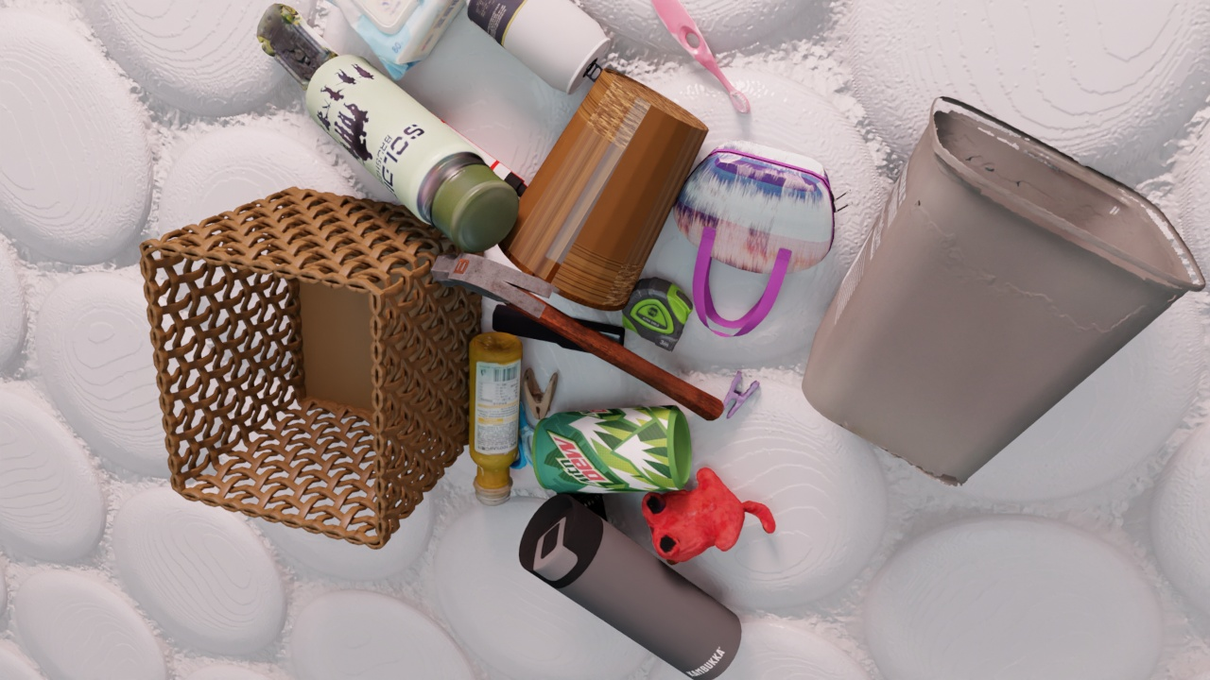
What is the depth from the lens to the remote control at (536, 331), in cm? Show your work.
Edge pixels: (492, 319), (623, 343)
Real span parallel to the image plane ≈ 13.3 cm
Apparent span = √((623 - 492)² + (343 - 319)²) = 133 px
Focal length ≈ 870 px
Depth = focal length × real span / apparent span = 870 × 13.3 / 133 = 87.0 cm
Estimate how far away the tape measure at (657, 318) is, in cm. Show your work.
Edge pixels: (629, 298), (684, 327)
Real span parallel to the image plane ≈ 5.9 cm
Apparent span = √((684 - 629)² + (327 - 298)²) = 62 px
Depth = focal length × real span / apparent span = 870 × 5.9 / 62 = 82.8 cm
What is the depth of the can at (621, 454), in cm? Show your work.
Edge pixels: (532, 449), (691, 449)
Real span parallel to the image plane ≈ 15.9 cm
Apparent span = 691 - 532 = 159 px
Depth = focal length × real span / apparent span = 870 × 15.9 / 159 = 87.0 cm
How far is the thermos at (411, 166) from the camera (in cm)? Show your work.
Edge pixels: (319, 67), (506, 237)
Real span parallel to the image plane ≈ 21.9 cm
Apparent span = √((506 - 319)² + (237 - 67)²) = 253 px
Depth = focal length × real span / apparent span = 870 × 21.9 / 253 = 75.3 cm
